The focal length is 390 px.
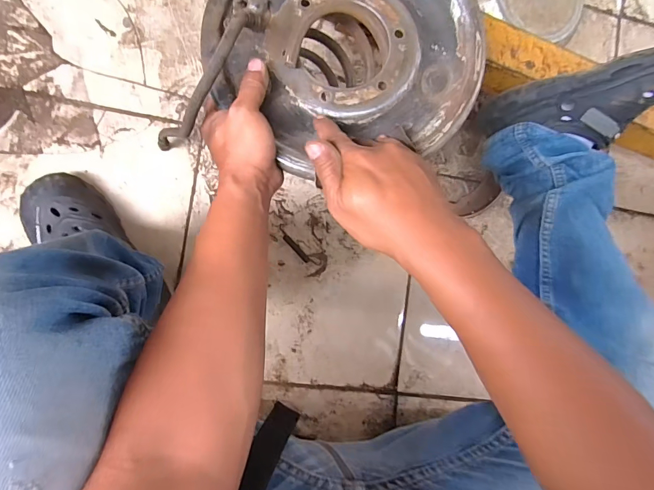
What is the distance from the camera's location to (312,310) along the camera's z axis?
68.7 centimetres

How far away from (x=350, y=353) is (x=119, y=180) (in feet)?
1.602

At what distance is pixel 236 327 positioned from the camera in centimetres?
26.4

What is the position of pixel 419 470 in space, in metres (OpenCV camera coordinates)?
(0.080, 0.202, 0.385)

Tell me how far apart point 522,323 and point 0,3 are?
2.560 ft

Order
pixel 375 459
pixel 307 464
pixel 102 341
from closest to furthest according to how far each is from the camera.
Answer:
pixel 102 341
pixel 307 464
pixel 375 459

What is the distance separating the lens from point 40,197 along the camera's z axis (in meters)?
0.502

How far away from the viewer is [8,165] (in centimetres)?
53.1

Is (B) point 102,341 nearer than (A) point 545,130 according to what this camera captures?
Yes

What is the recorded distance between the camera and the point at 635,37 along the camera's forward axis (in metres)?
0.853

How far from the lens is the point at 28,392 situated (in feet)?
0.549

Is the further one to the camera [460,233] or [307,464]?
[307,464]

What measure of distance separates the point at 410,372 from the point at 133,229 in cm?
54.2

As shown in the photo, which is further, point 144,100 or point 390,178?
point 144,100

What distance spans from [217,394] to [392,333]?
1.748ft

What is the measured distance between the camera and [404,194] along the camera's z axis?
11.03 inches

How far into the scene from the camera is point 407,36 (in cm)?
38.4

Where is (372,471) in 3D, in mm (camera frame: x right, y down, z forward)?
(39, 211, 393)

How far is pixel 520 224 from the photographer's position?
0.571m

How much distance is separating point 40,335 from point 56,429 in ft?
0.147

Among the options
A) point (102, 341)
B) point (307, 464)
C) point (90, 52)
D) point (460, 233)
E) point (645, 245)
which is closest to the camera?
point (102, 341)

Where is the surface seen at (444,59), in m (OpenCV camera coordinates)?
(0.116, -0.187, 0.394)

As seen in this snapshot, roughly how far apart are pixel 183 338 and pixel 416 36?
0.352m
